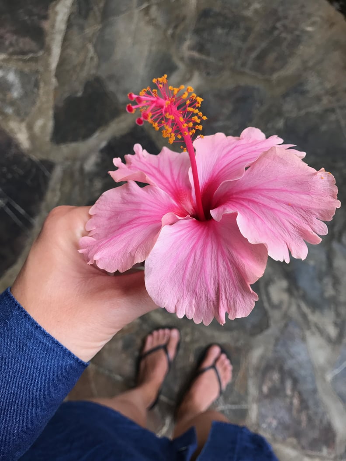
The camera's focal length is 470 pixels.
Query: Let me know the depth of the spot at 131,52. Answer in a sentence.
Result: The depth is 1.28 meters.
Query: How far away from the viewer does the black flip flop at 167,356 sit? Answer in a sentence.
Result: It's about 1.29 meters away.
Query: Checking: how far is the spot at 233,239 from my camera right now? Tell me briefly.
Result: 0.65 meters, roughly.
